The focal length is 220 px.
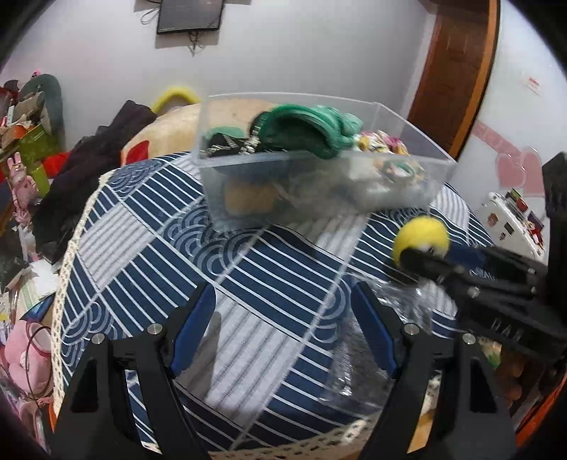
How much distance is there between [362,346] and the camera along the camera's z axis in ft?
0.41

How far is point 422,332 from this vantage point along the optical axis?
6.6 centimetres

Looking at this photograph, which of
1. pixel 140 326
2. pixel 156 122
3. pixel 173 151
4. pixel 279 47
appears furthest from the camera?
pixel 279 47

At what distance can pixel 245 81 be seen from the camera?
1.24m

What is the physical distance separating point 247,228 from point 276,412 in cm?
14.3

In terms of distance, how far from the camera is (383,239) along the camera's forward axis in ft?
0.64

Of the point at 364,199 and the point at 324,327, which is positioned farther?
the point at 364,199

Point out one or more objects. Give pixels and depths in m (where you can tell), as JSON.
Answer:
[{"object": "doll", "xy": [421, 237], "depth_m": 0.134}, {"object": "wooden door", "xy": [457, 71]}, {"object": "clear plastic box", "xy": [319, 170]}]

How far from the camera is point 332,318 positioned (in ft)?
0.46

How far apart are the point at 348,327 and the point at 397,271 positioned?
7.3cm

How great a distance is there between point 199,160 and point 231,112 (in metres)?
0.15

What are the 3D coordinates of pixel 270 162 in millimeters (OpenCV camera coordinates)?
(-9, -42, 134)

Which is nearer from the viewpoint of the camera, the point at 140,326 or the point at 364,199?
the point at 140,326

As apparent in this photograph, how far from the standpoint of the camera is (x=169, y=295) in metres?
0.14

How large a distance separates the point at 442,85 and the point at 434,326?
2244 mm

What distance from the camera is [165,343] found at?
6.5cm

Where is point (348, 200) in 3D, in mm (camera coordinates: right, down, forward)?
(58, -25, 189)

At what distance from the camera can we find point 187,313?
8.2 centimetres
